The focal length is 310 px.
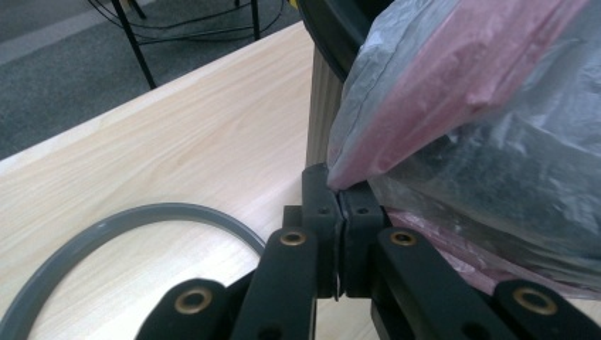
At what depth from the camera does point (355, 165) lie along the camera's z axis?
0.288 feet

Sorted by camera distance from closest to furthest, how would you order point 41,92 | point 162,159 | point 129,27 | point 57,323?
point 57,323, point 162,159, point 129,27, point 41,92

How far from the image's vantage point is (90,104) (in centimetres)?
114.8

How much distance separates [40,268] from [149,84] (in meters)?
1.029

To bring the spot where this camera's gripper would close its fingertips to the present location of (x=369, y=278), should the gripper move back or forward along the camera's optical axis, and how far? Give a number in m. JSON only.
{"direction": "back", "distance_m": 0.033}

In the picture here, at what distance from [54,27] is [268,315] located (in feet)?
5.718

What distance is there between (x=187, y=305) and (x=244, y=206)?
0.286 metres

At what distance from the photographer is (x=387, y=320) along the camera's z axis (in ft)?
0.227

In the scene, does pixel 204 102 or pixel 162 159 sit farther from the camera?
pixel 204 102

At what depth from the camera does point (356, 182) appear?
0.302ft

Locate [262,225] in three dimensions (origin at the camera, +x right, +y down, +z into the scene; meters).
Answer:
(-0.041, 0.060, 0.333)

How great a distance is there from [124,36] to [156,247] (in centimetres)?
134.1

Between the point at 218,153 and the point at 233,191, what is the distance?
5.3 cm

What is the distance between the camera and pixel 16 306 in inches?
10.88

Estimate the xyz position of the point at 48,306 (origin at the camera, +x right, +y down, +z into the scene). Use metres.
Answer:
(-0.232, 0.126, 0.281)

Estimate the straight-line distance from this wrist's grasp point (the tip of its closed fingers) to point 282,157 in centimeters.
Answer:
26.1

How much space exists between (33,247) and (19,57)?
135.7cm

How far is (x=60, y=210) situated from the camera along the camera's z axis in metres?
0.320

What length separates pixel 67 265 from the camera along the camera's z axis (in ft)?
0.969

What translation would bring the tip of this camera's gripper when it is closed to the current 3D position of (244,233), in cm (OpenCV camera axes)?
(-6.8, 5.8, 20.5)

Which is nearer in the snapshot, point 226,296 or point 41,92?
point 226,296

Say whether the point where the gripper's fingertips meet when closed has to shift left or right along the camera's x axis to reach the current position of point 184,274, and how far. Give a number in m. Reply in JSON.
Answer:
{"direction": "left", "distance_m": 0.125}

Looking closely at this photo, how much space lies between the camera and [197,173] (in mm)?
353

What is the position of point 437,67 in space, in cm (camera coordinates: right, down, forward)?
(3.1, -2.3, 6.9)

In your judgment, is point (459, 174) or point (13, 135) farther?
point (13, 135)

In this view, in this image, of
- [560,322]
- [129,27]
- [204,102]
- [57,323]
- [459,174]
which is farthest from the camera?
[129,27]

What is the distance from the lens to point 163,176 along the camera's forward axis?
0.348 meters
